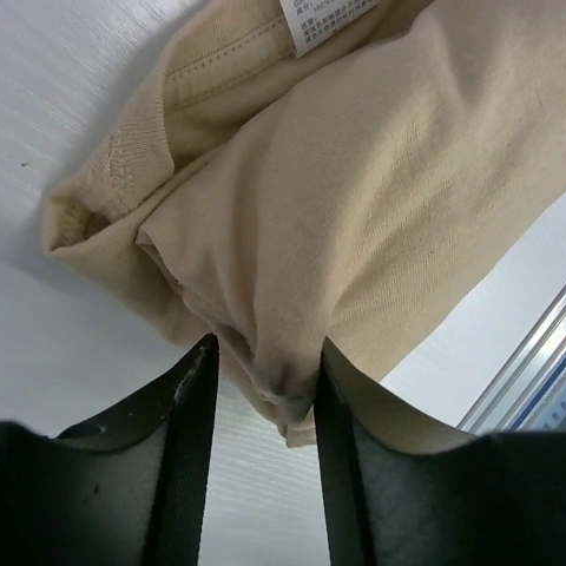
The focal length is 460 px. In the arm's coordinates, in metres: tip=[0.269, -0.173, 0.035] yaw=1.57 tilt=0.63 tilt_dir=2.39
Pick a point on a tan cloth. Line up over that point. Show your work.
Tan cloth: at (278, 201)
Where the gripper would land: (260, 342)
Error right in the image ≈ 0.002 m
Error up in the image ≈ 0.048 m
Image right, in the arm's axes = (cos(yaw), sin(yaw)) = (cos(1.57), sin(1.57)) = (0.001, 1.000)
Image up, in the arm's axes = (-sin(yaw), cos(yaw)) = (-1.000, 0.001)
Move = error right × image right + error up × image up = 0.002 × (0.001, 1.000) + 0.048 × (-1.000, 0.001) = (-0.048, 0.002) m
New position = tip + move = (0.269, -0.173) + (-0.048, 0.002) = (0.221, -0.171) m
Distance to move = √((-0.048)² + 0.002²) = 0.048 m
Lined up before moving (within 0.02 m)? 0.048 ≥ 0.02, so no
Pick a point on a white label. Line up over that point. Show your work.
White label: at (313, 20)
Where the gripper would land: (260, 342)
Error right in the image ≈ 0.030 m
Error up in the image ≈ 0.094 m
Image right, in the arm's axes = (cos(yaw), sin(yaw)) = (cos(1.57), sin(1.57)) = (0.001, 1.000)
Image up, in the arm's axes = (-sin(yaw), cos(yaw)) = (-1.000, 0.001)
Move = error right × image right + error up × image up = 0.030 × (0.001, 1.000) + 0.094 × (-1.000, 0.001) = (-0.094, 0.030) m
New position = tip + move = (0.269, -0.173) + (-0.094, 0.030) = (0.175, -0.143) m
Distance to move = √((-0.094)² + 0.030²) = 0.099 m
Lined up before moving (within 0.02 m)? 0.099 ≥ 0.02, so no
